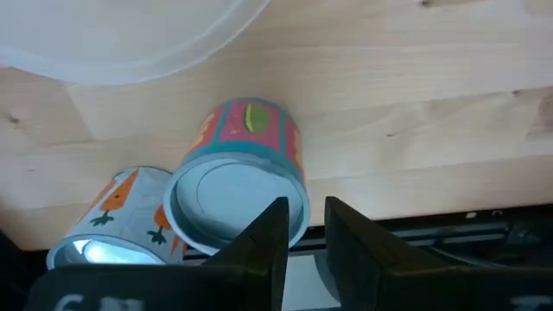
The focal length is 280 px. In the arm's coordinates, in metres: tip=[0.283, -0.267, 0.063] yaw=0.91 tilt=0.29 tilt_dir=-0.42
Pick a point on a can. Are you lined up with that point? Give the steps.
Can: at (240, 169)
Spot straight below the gripper: (299, 178)
Gap right in the image ~ -0.026 m
Gap up in the image ~ 0.005 m
Image right, in the arm's axes = (cos(yaw), sin(yaw)) = (cos(0.91), sin(0.91)) = (0.614, 0.790)
Image up, in the arm's axes = (-sin(yaw), cos(yaw)) = (-0.790, 0.614)
Move = gap right * image right + gap up * image up = -0.026 * (0.614, 0.790) + 0.005 * (-0.790, 0.614) = (-0.020, -0.017) m
Goal = tip + move = (0.283, -0.267) + (-0.020, -0.017) = (0.263, -0.284) m
Length of the move = sqrt((-0.020)**2 + (-0.017)**2) = 0.026 m
Lined up (within 0.02 m)? 0.026 >= 0.02, so no
